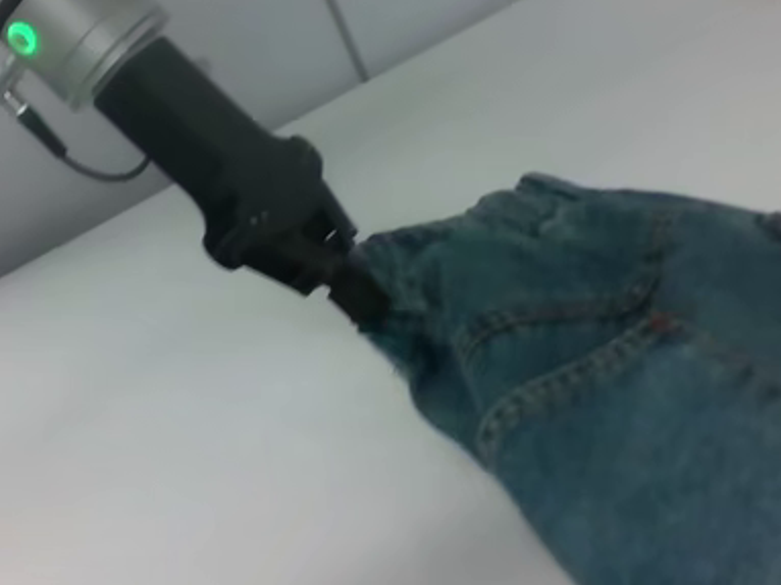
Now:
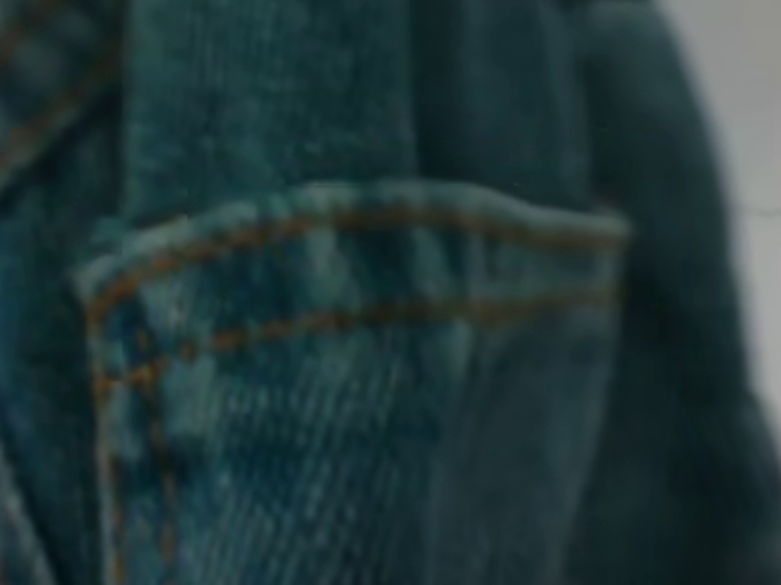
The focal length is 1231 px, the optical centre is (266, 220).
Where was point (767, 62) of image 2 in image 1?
out of view
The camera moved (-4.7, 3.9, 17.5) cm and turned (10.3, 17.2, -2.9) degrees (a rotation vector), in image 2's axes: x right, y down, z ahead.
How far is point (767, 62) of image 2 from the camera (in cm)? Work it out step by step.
Match in image 1: out of view, so can't triangulate
Estimated depth ≈ 61.6 cm
